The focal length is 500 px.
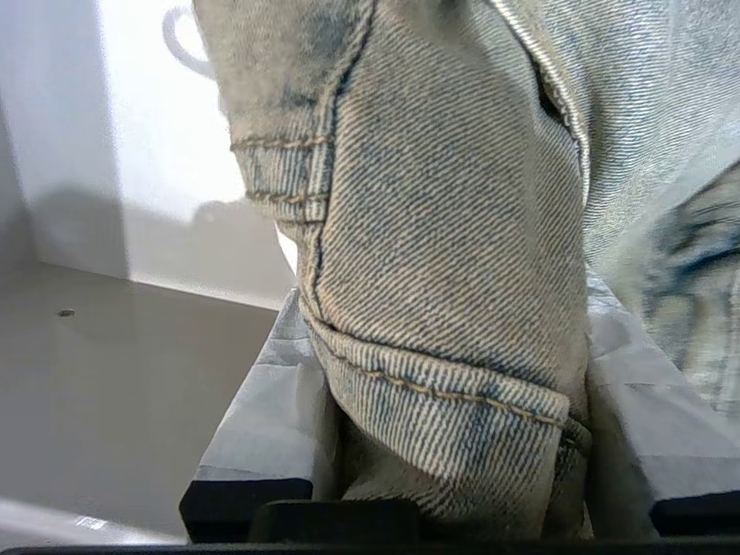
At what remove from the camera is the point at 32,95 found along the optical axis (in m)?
0.271

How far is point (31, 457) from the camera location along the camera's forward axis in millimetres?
207

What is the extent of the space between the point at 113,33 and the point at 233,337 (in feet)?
0.530

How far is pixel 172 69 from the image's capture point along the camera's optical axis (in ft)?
0.827

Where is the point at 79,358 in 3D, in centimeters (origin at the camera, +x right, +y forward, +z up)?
(-14.5, 25.9, -4.1)

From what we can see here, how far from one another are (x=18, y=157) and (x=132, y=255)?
0.078m

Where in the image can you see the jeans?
[442, 193]

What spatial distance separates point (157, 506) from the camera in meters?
0.192

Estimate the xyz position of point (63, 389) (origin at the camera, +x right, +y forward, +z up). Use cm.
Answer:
(-14.2, 24.0, -5.2)

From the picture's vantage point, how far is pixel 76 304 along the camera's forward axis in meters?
0.298

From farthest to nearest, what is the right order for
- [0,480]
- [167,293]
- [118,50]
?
[167,293]
[118,50]
[0,480]

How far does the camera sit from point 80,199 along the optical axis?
29.6 centimetres

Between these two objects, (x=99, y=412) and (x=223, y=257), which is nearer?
(x=99, y=412)

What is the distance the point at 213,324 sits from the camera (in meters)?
0.291

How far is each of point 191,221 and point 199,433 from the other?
12.1cm

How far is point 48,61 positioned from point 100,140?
4.2 cm

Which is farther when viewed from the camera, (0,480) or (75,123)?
(75,123)

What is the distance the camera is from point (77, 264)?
319mm
